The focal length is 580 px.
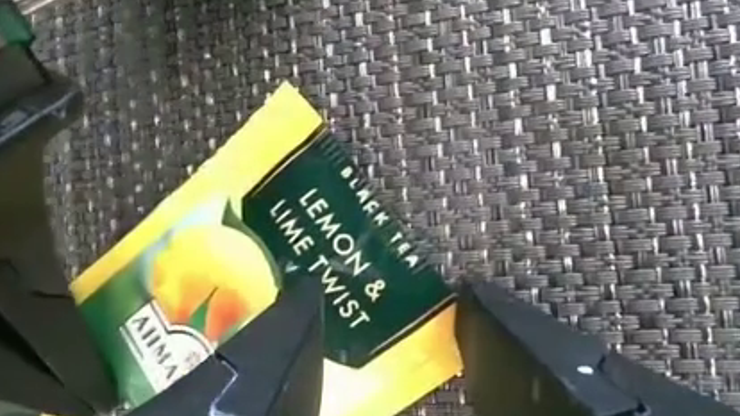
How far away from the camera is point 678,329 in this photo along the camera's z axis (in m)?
0.097

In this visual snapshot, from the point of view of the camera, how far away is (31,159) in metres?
0.092

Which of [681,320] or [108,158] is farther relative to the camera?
[108,158]

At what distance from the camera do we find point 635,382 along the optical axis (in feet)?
0.225

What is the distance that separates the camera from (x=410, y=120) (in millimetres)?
111

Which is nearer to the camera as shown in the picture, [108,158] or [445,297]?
[445,297]

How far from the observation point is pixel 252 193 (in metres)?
0.117

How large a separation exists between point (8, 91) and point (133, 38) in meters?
0.047

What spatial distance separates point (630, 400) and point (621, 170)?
4.7 cm

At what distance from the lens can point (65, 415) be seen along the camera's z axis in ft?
0.418

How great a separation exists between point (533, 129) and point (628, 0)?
0.086ft

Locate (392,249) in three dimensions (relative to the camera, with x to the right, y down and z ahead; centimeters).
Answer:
(0.4, 0.8, 10.8)

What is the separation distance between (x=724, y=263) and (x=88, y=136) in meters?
0.131

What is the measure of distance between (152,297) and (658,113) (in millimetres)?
103

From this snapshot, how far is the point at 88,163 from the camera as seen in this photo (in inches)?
5.25

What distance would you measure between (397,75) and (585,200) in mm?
41

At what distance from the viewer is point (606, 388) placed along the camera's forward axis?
6.7 cm

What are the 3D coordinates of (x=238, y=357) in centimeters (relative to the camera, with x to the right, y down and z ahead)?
(-1.7, 1.9, 7.2)

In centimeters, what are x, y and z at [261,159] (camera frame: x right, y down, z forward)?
(-2.2, -1.0, 11.7)

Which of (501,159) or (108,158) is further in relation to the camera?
(108,158)

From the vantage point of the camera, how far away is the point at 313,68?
117 millimetres
